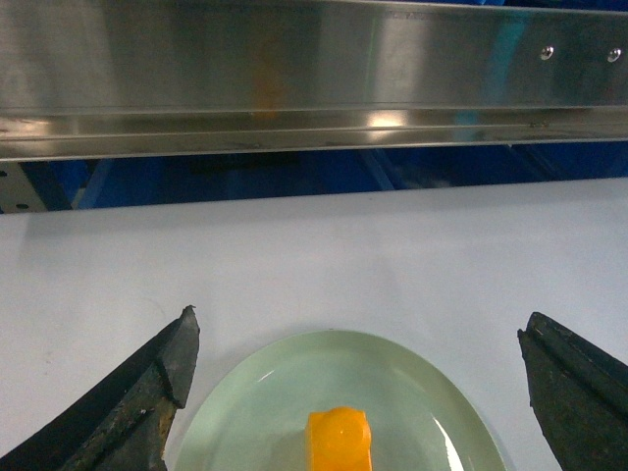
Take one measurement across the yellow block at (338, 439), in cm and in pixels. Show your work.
Actual size ≈ 3.2 cm
Edge pixels: (306, 439), (371, 439)
Apparent size = 371 - 306 = 65 px
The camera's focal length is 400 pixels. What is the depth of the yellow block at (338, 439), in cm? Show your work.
Distance = focal length × actual size / apparent size = 400 × 3.2 / 65 = 19.7 cm
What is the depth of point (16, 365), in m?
0.249
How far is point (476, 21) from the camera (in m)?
0.256
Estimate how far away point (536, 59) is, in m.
0.283
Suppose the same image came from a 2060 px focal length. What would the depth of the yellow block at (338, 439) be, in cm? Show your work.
Distance = focal length × actual size / apparent size = 2060 × 3.2 / 65 = 101.4 cm
